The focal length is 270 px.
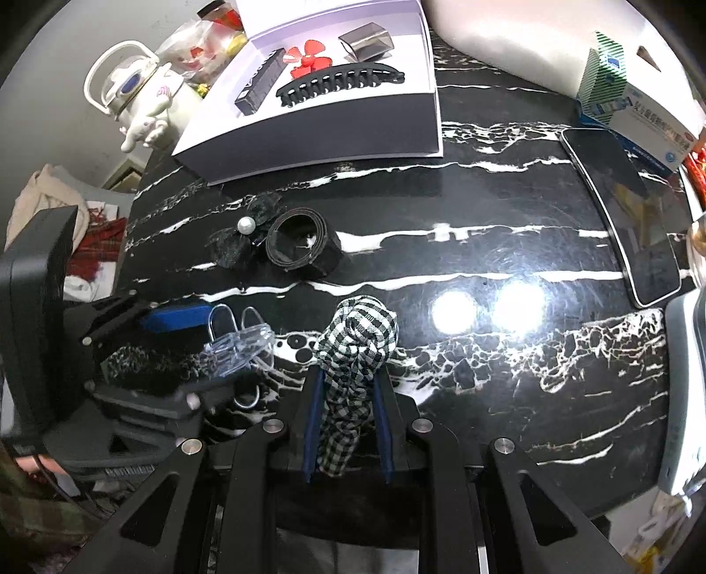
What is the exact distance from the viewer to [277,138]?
168 mm

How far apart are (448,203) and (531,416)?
0.140 m

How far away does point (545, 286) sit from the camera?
0.130 meters

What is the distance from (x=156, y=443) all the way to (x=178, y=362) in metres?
0.134

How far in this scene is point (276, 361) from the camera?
0.573 ft

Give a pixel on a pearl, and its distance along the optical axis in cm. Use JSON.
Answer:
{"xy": [247, 227], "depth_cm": 15.8}

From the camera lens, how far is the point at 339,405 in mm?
118

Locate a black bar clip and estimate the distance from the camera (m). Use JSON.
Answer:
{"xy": [260, 88], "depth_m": 0.226}

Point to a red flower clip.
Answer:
(306, 55)

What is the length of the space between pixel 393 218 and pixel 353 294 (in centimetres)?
5.5

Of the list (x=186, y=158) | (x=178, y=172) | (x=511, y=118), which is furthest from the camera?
(x=178, y=172)

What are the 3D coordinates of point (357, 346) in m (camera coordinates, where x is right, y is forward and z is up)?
(0.004, 0.106, -0.018)

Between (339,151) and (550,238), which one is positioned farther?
(339,151)

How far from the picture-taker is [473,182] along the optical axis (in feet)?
0.508

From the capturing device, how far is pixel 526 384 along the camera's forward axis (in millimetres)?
124

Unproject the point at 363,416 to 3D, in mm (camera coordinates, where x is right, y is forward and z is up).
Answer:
(7, 122, -55)

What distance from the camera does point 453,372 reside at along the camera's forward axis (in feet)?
0.458

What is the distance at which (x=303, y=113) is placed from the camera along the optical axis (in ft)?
0.466

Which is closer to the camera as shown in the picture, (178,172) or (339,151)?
(339,151)

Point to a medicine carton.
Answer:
(652, 128)

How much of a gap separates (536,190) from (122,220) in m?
1.031

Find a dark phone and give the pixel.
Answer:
(626,212)

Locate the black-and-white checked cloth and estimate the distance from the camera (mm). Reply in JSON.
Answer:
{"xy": [357, 335], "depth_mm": 106}
